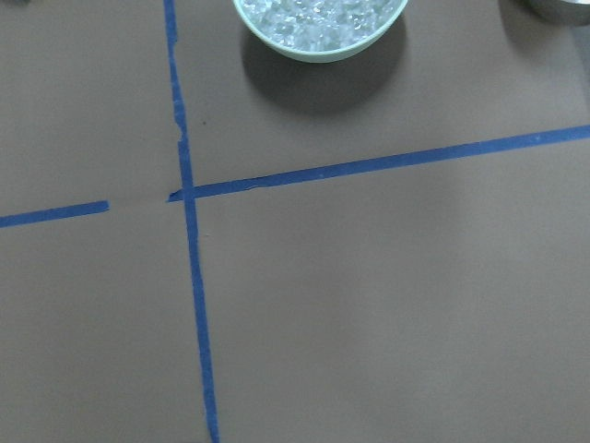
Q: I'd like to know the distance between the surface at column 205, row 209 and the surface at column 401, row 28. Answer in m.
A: The actual distance between the surface at column 205, row 209 and the surface at column 401, row 28 is close to 0.222 metres.
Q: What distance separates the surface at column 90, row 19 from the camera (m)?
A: Seen from the camera, the surface at column 90, row 19 lies at a depth of 0.381 metres.
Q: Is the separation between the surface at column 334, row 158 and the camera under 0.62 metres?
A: yes
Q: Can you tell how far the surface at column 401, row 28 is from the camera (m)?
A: The surface at column 401, row 28 lies at roughly 0.350 metres from the camera.
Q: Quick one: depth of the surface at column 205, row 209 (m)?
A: The distance from the camera to the surface at column 205, row 209 is 0.361 metres.
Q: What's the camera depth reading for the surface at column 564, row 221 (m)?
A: The image puts the surface at column 564, row 221 at a depth of 0.330 metres.
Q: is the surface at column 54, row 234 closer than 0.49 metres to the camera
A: yes
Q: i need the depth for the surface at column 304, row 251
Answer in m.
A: The depth of the surface at column 304, row 251 is 0.351 metres.
